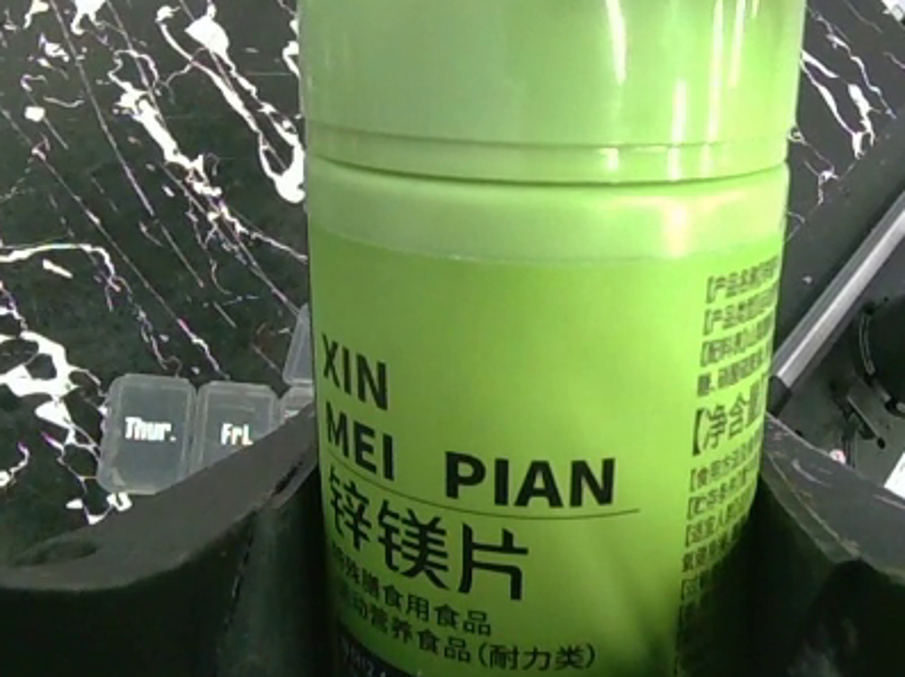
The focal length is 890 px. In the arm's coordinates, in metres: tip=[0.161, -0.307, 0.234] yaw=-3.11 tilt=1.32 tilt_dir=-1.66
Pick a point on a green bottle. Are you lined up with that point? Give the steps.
Green bottle: at (548, 121)
Going straight down, the gripper lands at: (536, 392)
Gap right in the image ~ -0.037 m
Gap up in the image ~ -0.005 m (as if seen from straight overhead; perspective puts the point's pixel above the landing spot)
Image right, in the arm's axes = (cos(yaw), sin(yaw)) = (cos(-3.11), sin(-3.11)) = (-1.000, -0.032)
Image up, in the arm's axes = (-sin(yaw), cos(yaw)) = (0.032, -1.000)
Move = gap right * image right + gap up * image up = -0.037 * (-1.000, -0.032) + (-0.005) * (0.032, -1.000) = (0.037, 0.006) m
Goal = tip + move = (0.161, -0.307) + (0.037, 0.006) = (0.198, -0.301) m
Distance to move = sqrt(0.037**2 + 0.006**2) = 0.037 m
Lined up (within 0.02 m)? 0.037 >= 0.02, so no
